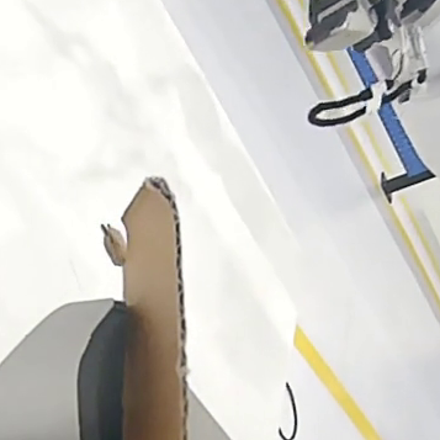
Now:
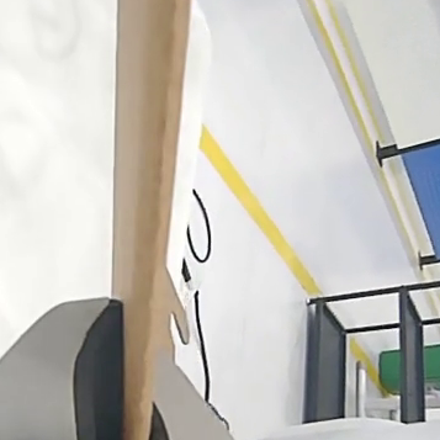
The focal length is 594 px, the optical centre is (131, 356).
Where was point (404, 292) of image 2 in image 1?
out of view
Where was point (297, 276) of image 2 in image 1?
out of view
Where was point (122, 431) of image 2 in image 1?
moved
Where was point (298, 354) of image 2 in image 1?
out of view
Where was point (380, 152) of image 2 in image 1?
out of view
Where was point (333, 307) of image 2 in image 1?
out of view
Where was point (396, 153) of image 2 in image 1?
out of view
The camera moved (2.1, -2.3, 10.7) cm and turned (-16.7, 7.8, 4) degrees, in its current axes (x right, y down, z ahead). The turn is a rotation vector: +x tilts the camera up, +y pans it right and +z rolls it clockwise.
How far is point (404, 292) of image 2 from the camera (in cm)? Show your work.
Match in image 1: out of view, so can't triangulate
Depth by eye ~ 232.7 cm
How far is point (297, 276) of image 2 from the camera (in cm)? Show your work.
Match in image 1: out of view, so can't triangulate
Depth by eye ~ 247.0 cm
